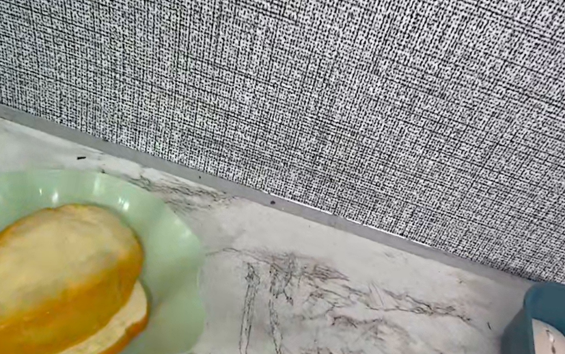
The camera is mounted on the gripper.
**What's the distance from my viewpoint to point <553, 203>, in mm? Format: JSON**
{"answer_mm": 503}

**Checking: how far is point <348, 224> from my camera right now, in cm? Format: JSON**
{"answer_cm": 53.6}

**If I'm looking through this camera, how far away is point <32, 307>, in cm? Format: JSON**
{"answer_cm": 29.4}

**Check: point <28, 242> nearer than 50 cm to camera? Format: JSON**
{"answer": true}

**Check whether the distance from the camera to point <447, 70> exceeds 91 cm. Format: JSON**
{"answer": false}

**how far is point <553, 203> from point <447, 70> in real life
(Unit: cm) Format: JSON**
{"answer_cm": 19.6}

